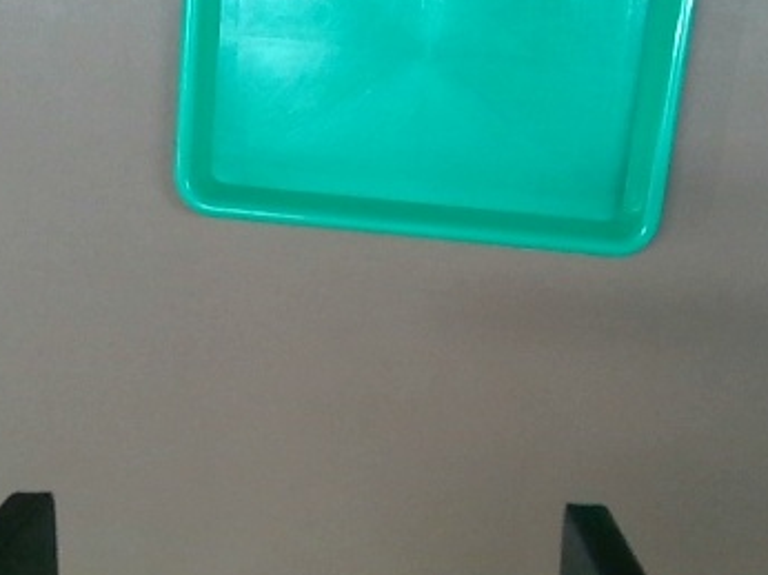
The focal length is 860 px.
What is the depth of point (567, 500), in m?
0.664
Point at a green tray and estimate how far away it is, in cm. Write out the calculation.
Location: (438, 41)
Edges: (182, 22), (682, 68)
Apparent span = sqrt((682 - 182)^2 + (68 - 22)^2) = 502 px
Physical span: about 33.8 cm
Distance = focal length * physical span / apparent span = 860 * 33.8 / 502 = 57.9 cm
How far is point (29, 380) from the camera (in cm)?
66.2
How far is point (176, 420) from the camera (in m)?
0.664
